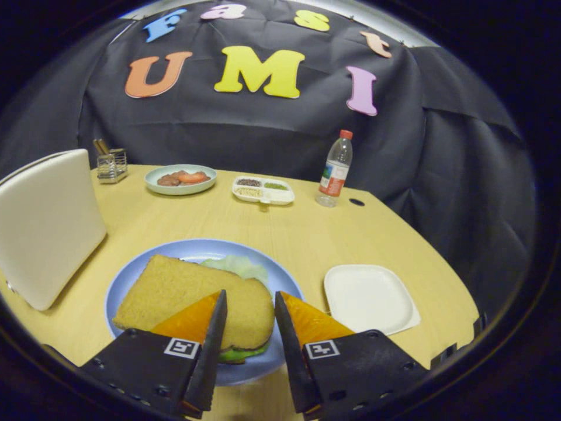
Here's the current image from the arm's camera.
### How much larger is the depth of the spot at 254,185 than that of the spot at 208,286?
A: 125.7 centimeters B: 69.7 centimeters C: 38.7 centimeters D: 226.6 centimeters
C

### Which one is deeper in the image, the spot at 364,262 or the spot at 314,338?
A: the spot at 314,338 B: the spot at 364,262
B

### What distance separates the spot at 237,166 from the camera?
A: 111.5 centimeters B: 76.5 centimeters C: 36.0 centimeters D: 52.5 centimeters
B

